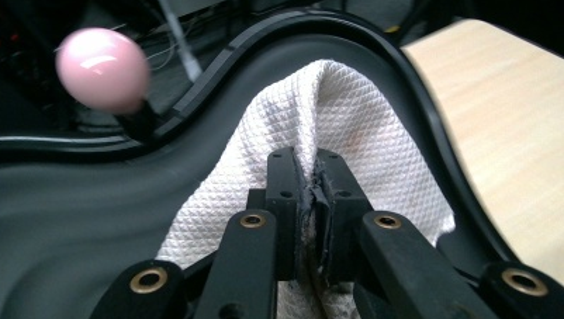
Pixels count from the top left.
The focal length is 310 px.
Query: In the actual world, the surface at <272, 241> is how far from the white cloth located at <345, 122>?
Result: 8.7 cm
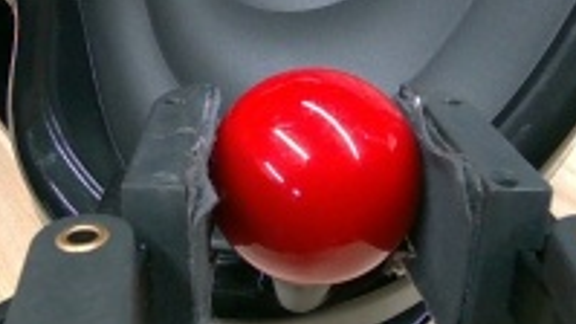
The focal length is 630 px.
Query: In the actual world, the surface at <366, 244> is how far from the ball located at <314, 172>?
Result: 1.3 cm
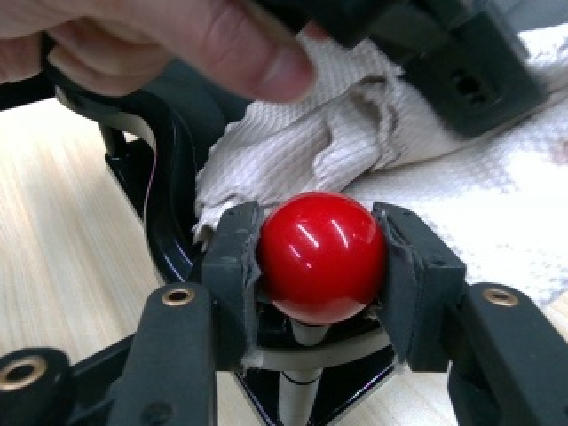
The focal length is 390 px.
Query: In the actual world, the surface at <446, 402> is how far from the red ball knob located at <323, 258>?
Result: 17.5 cm
